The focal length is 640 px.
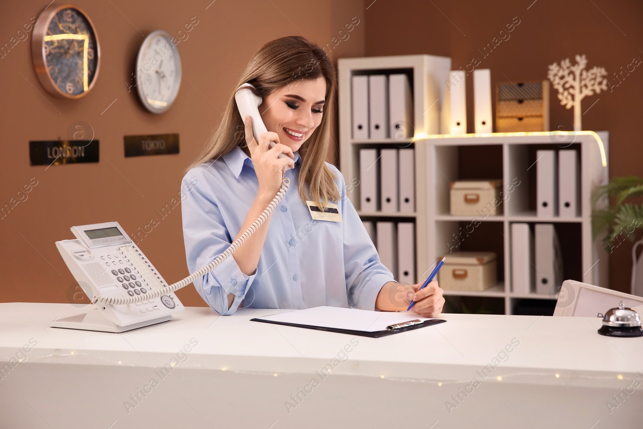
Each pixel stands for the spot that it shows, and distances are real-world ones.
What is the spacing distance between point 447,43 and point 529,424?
12.1 feet

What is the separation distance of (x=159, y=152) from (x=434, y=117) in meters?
1.91

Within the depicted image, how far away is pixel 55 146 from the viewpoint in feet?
7.25

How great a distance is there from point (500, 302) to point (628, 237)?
832mm

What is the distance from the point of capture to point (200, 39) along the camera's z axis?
9.72 ft

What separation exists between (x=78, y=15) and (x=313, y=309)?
1511mm

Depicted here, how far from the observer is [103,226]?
4.37 feet

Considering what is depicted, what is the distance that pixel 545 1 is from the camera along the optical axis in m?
4.06

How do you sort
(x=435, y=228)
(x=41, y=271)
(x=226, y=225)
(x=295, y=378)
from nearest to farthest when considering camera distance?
(x=295, y=378) → (x=226, y=225) → (x=41, y=271) → (x=435, y=228)

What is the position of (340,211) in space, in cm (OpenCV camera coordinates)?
(5, -1, 178)

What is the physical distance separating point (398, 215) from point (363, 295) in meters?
2.28

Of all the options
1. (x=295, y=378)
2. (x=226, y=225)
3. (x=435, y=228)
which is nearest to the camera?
(x=295, y=378)

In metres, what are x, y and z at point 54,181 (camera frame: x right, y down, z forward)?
(-0.92, -0.11, 2.21)

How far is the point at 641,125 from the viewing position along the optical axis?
3898 mm

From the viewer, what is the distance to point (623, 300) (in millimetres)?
1419

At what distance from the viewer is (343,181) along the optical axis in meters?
1.87

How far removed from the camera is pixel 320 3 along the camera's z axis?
3.99 metres

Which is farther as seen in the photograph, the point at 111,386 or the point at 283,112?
the point at 283,112

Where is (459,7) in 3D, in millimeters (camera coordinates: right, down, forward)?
(920, -1379, 4270)

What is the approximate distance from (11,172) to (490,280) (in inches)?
110

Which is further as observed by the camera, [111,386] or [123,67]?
[123,67]

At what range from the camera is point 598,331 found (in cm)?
112

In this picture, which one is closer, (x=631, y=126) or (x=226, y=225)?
(x=226, y=225)
